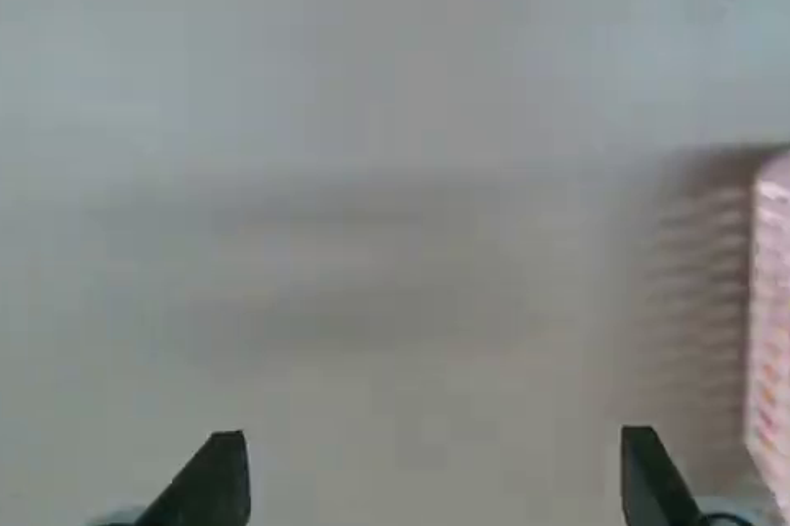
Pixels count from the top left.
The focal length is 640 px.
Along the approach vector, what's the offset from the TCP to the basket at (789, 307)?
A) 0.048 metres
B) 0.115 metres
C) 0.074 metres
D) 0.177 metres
D) 0.177 metres
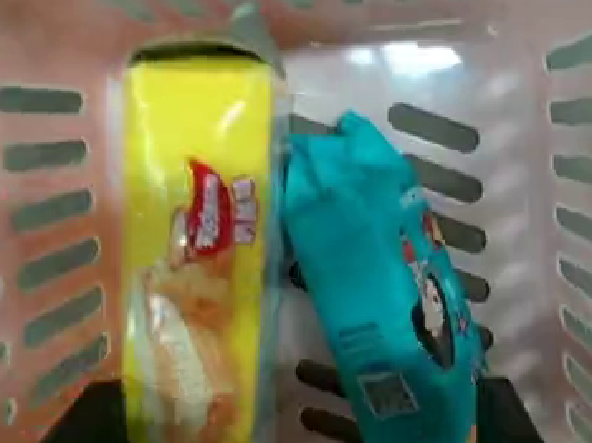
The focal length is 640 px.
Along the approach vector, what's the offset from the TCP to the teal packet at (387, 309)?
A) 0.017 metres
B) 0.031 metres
B) 0.031 metres
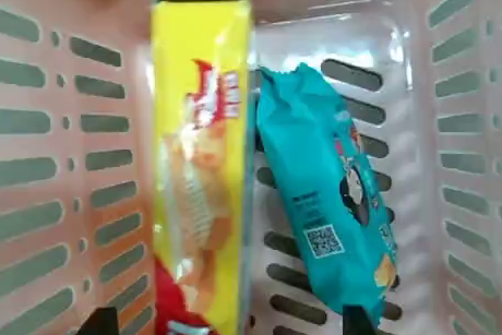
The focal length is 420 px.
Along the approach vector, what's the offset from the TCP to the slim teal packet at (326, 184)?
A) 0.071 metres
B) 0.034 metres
B) 0.034 metres
